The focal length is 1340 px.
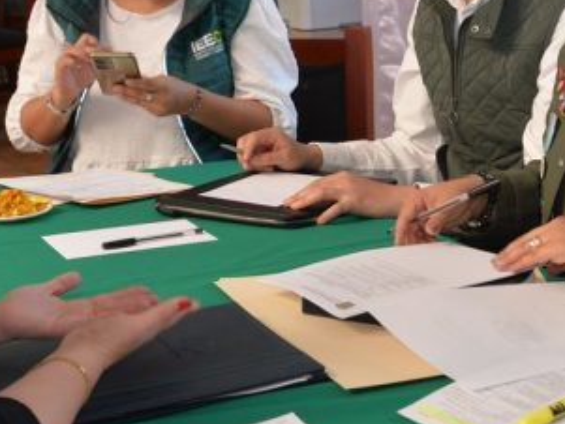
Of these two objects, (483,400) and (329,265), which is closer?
(483,400)

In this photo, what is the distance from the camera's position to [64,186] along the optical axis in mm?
2641

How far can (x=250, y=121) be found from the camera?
3.03 metres

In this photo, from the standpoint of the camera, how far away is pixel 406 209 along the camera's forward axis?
81.4 inches

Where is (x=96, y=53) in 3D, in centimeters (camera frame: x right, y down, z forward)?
(-37, -32, 278)

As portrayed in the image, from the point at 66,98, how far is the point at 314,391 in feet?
5.05

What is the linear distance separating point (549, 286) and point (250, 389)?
0.50 meters

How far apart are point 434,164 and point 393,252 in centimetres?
93

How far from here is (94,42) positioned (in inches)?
114

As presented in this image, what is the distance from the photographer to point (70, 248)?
7.23ft

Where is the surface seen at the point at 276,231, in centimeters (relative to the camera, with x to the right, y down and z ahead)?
(-1, 3, 225)

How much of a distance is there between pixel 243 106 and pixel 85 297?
1.17 meters

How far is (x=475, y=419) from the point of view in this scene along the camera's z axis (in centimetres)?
134

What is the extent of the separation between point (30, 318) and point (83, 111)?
4.75 feet

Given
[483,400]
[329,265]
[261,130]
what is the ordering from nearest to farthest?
1. [483,400]
2. [329,265]
3. [261,130]

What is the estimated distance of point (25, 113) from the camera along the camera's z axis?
3.01 metres

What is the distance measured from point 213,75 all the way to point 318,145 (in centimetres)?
48

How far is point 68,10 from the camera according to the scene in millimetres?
3132

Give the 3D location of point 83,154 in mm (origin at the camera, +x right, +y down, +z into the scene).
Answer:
(-444, -131, 3102)

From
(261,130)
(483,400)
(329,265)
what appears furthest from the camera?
(261,130)

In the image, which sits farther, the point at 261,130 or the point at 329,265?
the point at 261,130

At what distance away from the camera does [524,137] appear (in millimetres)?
2551
